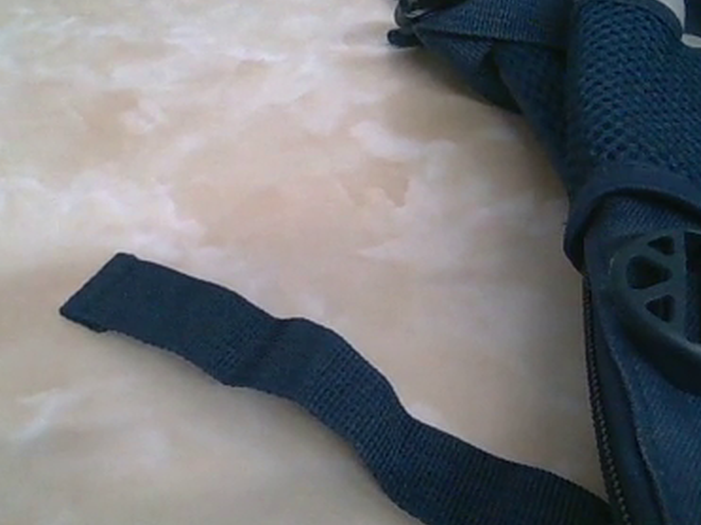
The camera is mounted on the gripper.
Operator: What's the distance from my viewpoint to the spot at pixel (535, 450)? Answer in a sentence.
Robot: I'd estimate 0.171 metres.
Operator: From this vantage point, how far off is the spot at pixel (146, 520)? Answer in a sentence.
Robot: That's 0.156 metres.
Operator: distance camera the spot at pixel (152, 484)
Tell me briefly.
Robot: 0.161 metres, roughly.
